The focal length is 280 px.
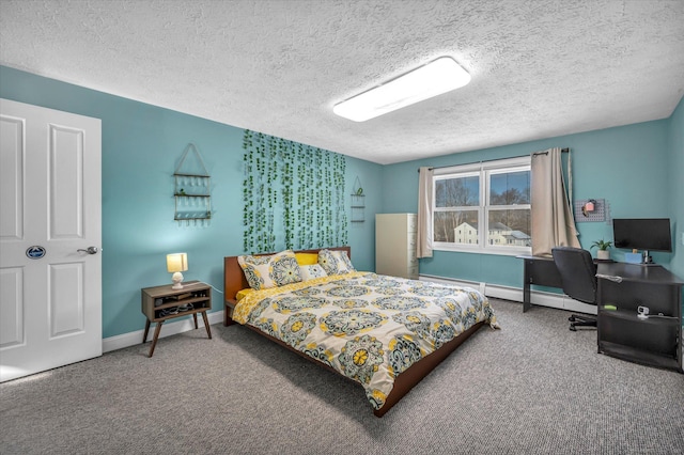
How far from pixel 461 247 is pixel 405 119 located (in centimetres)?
268

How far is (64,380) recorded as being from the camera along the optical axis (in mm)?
2176

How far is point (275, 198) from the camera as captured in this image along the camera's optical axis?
13.1 feet

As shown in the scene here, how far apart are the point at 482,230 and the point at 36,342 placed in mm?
5458

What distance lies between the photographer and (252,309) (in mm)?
2914

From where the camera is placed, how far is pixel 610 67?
218 centimetres

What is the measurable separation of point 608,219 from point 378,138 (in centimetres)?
314

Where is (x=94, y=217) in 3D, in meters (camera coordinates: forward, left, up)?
(2.52, 2.22, 0.09)

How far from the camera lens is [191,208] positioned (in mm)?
3250

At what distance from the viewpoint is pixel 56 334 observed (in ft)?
7.68

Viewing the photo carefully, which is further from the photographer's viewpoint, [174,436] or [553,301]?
[553,301]

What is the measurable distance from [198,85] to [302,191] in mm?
2078

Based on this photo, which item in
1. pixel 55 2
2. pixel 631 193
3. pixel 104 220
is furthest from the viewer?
pixel 631 193

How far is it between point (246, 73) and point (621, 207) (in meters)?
4.55

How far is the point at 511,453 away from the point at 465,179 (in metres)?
4.18

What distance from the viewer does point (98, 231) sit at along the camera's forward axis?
2.55 m

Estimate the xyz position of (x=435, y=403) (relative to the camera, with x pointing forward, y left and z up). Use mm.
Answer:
(1931, -641, -1205)

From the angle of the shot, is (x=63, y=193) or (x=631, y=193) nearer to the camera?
(x=63, y=193)

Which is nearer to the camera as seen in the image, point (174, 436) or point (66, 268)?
point (174, 436)

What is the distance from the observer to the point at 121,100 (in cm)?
277

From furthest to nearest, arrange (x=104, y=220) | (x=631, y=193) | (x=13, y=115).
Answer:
(x=631, y=193), (x=104, y=220), (x=13, y=115)

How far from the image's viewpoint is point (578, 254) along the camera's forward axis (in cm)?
297

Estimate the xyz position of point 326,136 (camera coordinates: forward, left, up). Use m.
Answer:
(3.95, 0.22, 1.28)
